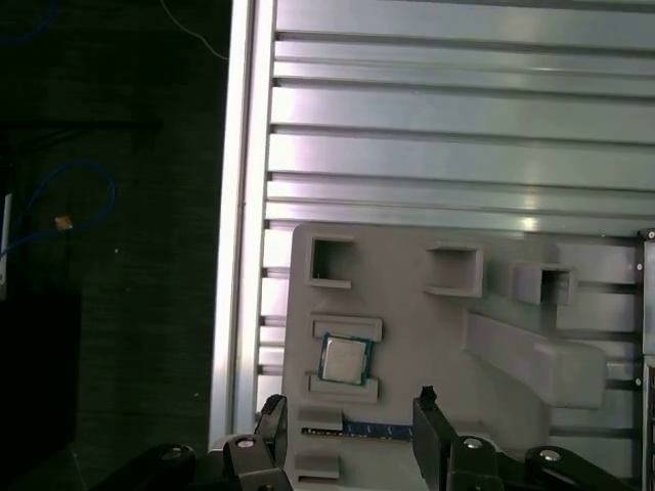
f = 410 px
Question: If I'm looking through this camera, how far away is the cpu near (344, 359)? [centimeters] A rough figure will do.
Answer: Maybe 31 centimeters.

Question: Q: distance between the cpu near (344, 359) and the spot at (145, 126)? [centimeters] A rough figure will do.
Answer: roughly 114 centimeters

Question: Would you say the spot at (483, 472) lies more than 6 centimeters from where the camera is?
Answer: yes

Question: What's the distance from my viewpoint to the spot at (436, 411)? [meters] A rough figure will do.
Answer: 0.14 meters or so.

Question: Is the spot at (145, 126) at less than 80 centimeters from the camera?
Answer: no

